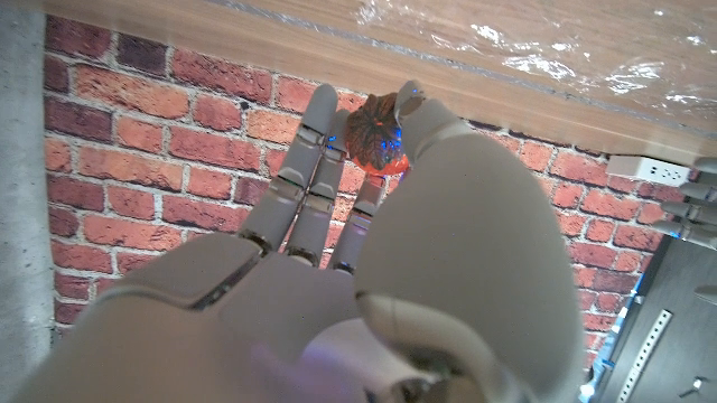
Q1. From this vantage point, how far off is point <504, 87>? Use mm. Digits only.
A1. 334

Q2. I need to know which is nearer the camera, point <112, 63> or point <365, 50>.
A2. point <365, 50>

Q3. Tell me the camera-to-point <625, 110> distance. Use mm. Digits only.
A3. 321

